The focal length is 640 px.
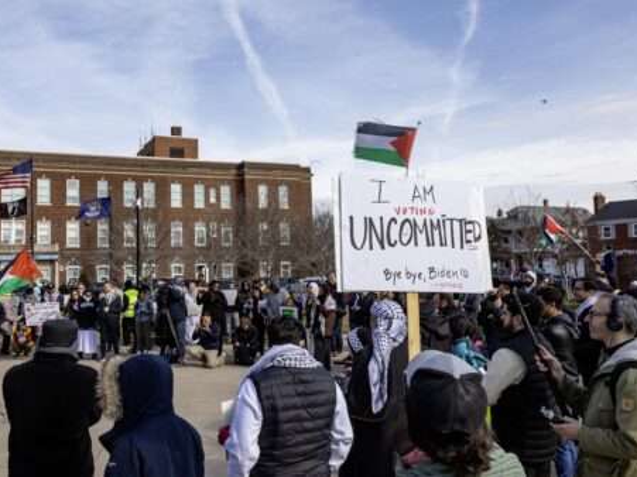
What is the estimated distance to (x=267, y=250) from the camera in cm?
5031

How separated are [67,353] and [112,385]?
1101 millimetres

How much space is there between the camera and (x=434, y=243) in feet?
16.1

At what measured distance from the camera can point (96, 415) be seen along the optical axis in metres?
4.21

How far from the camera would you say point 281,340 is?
12.0 ft

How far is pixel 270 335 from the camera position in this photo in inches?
148

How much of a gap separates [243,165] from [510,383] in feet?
172

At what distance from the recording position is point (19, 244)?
48001mm

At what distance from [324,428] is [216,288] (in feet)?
42.1

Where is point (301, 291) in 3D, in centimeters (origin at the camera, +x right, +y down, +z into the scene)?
(-61, 188, 2252)

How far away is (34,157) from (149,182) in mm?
8902

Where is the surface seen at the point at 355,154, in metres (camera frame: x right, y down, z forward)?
(0.33, -0.77, 5.83)

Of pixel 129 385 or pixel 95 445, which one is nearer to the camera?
pixel 129 385

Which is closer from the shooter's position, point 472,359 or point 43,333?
point 43,333

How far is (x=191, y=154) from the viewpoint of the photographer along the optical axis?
6255cm

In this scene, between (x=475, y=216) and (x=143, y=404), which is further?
(x=475, y=216)

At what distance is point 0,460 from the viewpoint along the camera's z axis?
705 centimetres

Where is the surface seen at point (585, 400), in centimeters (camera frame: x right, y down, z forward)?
(134, 81, 324)

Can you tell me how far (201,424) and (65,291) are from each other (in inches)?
711

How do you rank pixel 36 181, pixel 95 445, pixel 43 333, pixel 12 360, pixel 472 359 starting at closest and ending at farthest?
pixel 43 333 → pixel 472 359 → pixel 95 445 → pixel 12 360 → pixel 36 181

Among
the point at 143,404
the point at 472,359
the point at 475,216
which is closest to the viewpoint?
the point at 143,404

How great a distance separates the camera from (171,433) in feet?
9.90

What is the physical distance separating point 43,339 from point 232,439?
1537 mm
